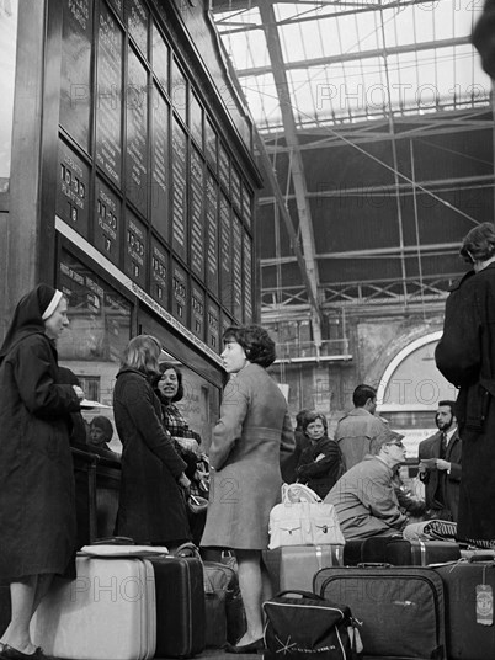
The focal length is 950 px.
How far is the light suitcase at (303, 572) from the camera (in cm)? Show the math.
Edge pixels: (266, 569), (343, 563)
Physical span ≈ 39.1 cm
Apparent span = √((343 − 266)² + (569 − 563)²) = 77 px
Depth = focal length × physical span ÷ apparent span = 950 × 39.1 ÷ 77 = 482.4 cm
